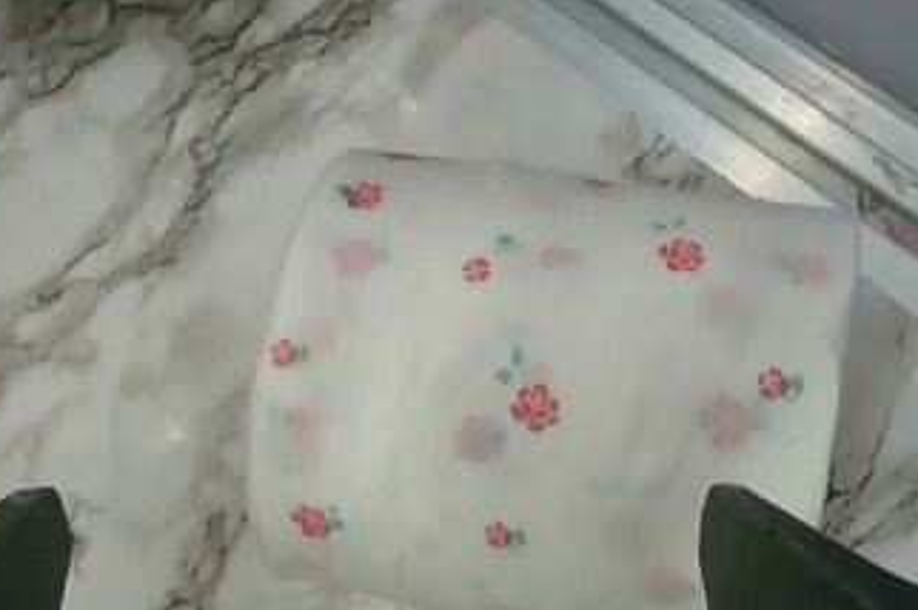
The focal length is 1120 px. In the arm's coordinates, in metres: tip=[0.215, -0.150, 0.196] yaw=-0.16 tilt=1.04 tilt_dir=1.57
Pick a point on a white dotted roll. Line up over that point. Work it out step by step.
White dotted roll: pixel (545, 406)
Spot straight below the gripper: (496, 520)
Error right in the image ≈ 0.011 m
Error up in the image ≈ 0.021 m
Image right, in the arm's axes = (cos(yaw), sin(yaw)) = (cos(-0.16), sin(-0.16)) = (0.987, -0.159)
Image up, in the arm's axes = (-sin(yaw), cos(yaw)) = (0.159, 0.987)
Move = error right · image right + error up · image up = 0.011 · (0.987, -0.159) + 0.021 · (0.159, 0.987) = (0.014, 0.019) m
New position = tip + move = (0.215, -0.150) + (0.014, 0.019) = (0.229, -0.131) m
Distance to move = √(0.014² + 0.019²) = 0.024 m
Lined up before moving (within 0.02 m)? 0.024 ≥ 0.02, so no
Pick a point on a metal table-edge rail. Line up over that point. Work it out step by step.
Metal table-edge rail: pixel (702, 49)
Spot straight below the gripper: (496, 520)
Error right in the image ≈ 0.043 m
Error up in the image ≈ 0.140 m
Image right, in the arm's axes = (cos(yaw), sin(yaw)) = (cos(-0.16), sin(-0.16)) = (0.987, -0.159)
Image up, in the arm's axes = (-sin(yaw), cos(yaw)) = (0.159, 0.987)
Move = error right · image right + error up · image up = 0.043 · (0.987, -0.159) + 0.140 · (0.159, 0.987) = (0.065, 0.131) m
New position = tip + move = (0.215, -0.150) + (0.065, 0.131) = (0.280, -0.019) m
Distance to move = √(0.065² + 0.131²) = 0.146 m
Lined up before moving (within 0.02 m)? 0.146 ≥ 0.02, so no
